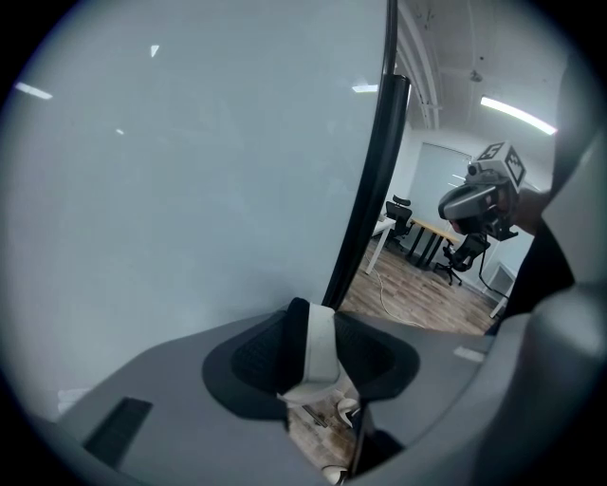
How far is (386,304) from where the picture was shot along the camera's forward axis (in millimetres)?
1394

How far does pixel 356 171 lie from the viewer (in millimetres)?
97

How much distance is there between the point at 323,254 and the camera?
120 millimetres

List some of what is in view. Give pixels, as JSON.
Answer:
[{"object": "eraser", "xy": [323, 364]}]

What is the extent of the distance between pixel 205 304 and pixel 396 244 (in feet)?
11.597

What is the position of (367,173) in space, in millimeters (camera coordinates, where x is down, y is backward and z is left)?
(-60, -110, -54)

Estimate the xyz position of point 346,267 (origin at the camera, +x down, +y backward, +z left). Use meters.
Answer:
(0.029, -0.161, -0.048)

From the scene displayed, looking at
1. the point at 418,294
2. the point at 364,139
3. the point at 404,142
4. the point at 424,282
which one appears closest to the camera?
the point at 364,139

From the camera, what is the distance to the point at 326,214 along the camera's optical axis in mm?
97

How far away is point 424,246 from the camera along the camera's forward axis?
2.461 meters

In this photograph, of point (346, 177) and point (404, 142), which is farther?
point (404, 142)

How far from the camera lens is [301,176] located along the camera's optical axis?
6.7 cm

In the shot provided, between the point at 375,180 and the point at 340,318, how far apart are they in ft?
0.385

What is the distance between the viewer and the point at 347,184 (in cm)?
9.8

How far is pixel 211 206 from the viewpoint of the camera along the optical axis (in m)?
0.046

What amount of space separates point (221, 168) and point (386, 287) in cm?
202.6

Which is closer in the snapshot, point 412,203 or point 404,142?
point 404,142

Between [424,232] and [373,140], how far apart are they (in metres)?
3.327
